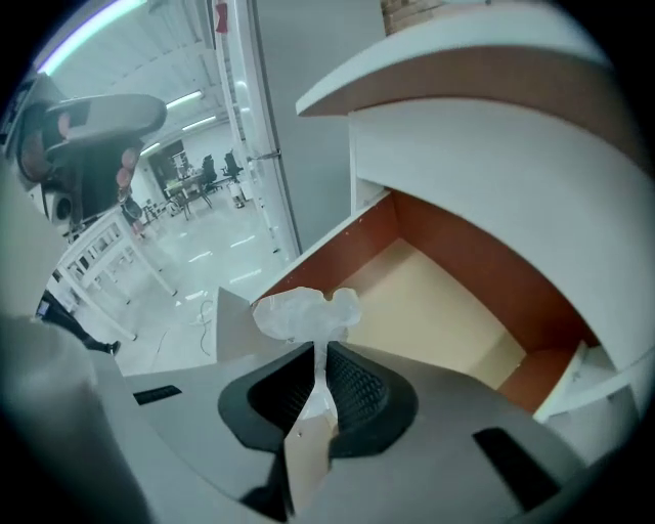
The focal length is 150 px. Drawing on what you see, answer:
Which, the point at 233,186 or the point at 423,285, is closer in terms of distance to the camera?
the point at 423,285

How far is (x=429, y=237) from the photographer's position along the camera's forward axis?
19.4 centimetres

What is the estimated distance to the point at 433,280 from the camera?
0.658 feet

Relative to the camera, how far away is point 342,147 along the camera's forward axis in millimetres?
477

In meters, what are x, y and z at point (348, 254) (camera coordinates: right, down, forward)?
(0.033, -0.014, 0.216)

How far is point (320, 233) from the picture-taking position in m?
0.660

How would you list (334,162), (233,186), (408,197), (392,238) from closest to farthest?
1. (408,197)
2. (392,238)
3. (334,162)
4. (233,186)

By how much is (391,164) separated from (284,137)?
42.5 centimetres

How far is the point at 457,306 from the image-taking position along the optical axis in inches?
6.90

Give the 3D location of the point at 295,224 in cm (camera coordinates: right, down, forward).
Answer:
(-11.2, -15.1, 57.4)

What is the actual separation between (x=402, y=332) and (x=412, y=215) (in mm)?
161

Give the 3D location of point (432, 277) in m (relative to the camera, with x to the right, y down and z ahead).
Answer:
(0.160, 0.020, 0.203)

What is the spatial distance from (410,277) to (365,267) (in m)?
0.070

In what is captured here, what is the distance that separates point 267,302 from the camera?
121mm

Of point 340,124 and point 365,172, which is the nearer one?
point 365,172

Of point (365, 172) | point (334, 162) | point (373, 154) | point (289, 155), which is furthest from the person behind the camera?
point (334, 162)

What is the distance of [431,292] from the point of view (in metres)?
0.196

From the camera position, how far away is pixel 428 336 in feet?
0.571

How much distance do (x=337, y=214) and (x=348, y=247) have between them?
18.76 inches

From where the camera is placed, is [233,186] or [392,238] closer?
[392,238]

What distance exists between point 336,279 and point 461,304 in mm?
188

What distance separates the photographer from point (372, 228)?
0.213m

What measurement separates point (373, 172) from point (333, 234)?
8.7 centimetres
